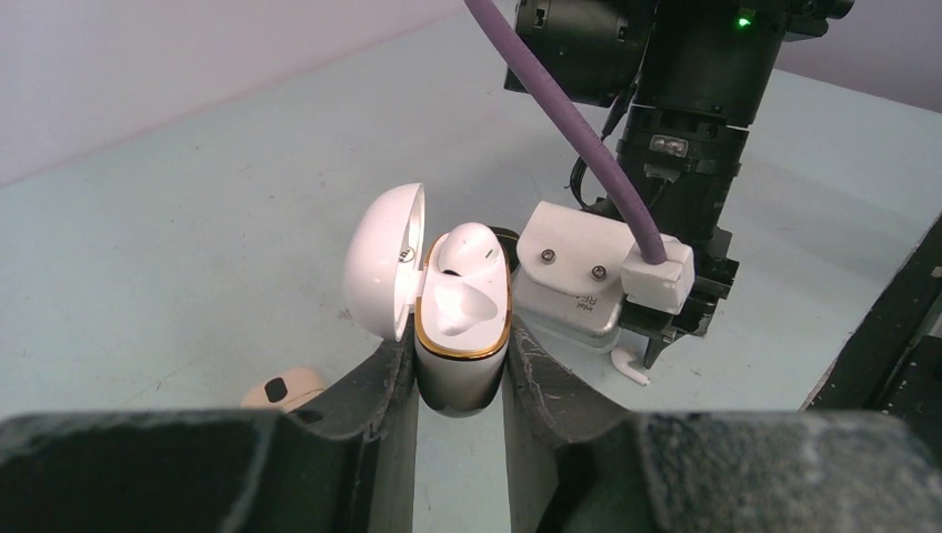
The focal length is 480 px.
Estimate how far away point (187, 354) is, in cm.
35.3
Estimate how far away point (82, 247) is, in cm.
44.9
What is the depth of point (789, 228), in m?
0.40
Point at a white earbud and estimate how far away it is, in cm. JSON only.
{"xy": [469, 254], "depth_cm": 12.3}
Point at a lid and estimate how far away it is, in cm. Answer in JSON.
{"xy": [383, 252], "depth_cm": 10.4}
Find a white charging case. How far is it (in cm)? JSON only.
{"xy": [397, 285], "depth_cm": 10.3}
